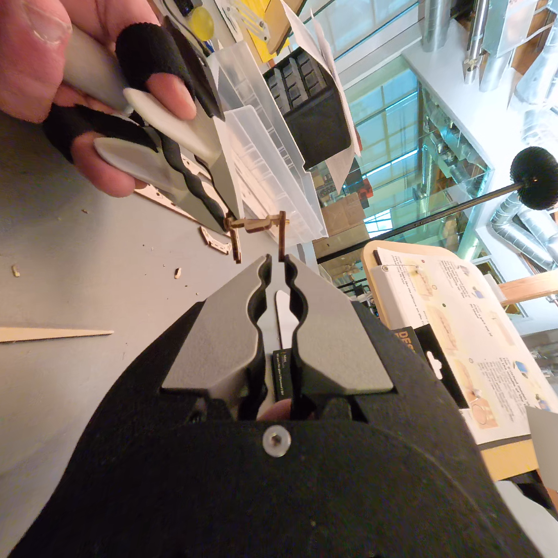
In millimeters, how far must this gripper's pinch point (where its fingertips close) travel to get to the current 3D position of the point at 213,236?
167

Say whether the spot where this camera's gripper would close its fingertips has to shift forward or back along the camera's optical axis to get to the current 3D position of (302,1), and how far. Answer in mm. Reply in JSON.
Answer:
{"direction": "forward", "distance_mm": 518}

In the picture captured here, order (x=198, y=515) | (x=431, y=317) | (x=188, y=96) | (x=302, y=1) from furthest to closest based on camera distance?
(x=302, y=1) > (x=431, y=317) > (x=188, y=96) > (x=198, y=515)

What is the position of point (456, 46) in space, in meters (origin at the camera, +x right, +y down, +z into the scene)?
(2.574, -3.365, 3.390)

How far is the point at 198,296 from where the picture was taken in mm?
235

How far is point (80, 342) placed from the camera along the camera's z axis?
0.445 ft

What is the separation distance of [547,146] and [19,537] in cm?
386.3

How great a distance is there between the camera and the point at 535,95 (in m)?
2.367

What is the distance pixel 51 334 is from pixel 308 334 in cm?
13.6

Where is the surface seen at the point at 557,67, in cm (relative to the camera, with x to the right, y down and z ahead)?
(255.1, -193.1, 214.1)

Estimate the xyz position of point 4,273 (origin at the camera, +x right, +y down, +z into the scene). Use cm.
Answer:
(-13.7, -0.3, 11.7)

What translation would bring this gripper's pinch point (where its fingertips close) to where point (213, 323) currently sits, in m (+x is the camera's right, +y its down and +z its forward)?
(-0.024, 0.031, -0.069)

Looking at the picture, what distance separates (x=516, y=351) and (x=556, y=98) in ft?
11.500

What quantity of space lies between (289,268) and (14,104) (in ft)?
0.482

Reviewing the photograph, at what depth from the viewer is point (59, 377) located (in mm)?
123

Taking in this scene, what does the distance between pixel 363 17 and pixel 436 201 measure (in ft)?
10.558

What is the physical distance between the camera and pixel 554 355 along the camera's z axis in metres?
2.961

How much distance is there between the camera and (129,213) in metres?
0.195

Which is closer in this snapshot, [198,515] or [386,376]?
[198,515]

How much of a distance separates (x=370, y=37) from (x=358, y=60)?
315 mm

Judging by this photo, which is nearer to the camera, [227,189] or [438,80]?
[227,189]

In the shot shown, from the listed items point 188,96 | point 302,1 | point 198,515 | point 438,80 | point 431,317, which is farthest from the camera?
point 438,80

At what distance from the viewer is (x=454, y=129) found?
383.9cm

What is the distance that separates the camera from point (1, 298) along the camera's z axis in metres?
0.114

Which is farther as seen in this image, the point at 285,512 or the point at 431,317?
the point at 431,317

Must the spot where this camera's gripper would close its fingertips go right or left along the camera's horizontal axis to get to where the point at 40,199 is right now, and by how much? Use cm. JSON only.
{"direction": "left", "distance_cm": 14.5}

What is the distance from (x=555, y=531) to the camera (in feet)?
9.218
